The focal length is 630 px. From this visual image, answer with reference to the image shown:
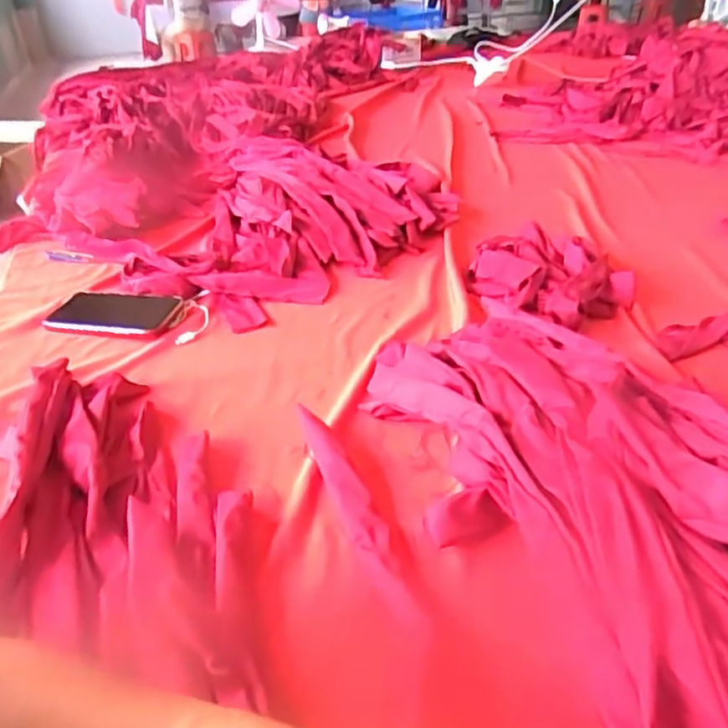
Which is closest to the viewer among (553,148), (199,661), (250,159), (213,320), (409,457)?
(199,661)

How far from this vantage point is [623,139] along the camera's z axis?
1.488m

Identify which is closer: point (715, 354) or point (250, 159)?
point (715, 354)

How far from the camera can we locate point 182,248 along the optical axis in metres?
0.940

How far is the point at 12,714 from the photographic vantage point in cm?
27.4

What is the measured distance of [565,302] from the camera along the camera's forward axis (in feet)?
2.230

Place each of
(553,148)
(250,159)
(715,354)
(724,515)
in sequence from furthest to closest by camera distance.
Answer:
(553,148) → (250,159) → (715,354) → (724,515)

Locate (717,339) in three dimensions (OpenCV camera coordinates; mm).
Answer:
(378, -26, 678)

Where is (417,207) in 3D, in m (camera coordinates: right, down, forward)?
(0.085, -0.251, 1.015)

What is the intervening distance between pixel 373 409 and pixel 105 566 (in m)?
0.258

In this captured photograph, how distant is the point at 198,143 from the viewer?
1433mm

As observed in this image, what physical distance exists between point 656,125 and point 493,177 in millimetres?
515

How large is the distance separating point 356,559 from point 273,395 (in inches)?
8.92

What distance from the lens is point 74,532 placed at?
1.514 ft

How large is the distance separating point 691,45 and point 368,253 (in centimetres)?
129.8

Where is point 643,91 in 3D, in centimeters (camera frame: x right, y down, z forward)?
(72.7, -71.0, 165.2)

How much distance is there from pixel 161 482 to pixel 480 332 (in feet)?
1.080

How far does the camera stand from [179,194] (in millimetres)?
1121

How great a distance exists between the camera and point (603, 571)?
1.286 ft

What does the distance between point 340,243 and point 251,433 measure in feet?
1.335

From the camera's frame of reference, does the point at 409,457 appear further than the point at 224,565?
Yes

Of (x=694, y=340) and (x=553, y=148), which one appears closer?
(x=694, y=340)

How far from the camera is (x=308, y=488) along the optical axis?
510 mm
